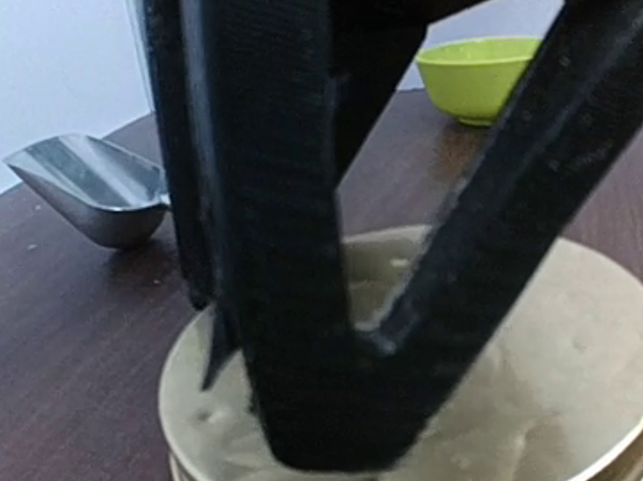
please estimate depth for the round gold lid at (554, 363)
73 mm
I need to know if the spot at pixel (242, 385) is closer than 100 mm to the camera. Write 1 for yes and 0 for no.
1
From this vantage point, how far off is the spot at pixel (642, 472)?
63 mm
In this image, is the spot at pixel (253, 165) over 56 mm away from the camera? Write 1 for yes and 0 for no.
0
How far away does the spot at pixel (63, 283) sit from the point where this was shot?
300 mm
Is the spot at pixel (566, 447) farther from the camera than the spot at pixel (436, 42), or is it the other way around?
the spot at pixel (436, 42)
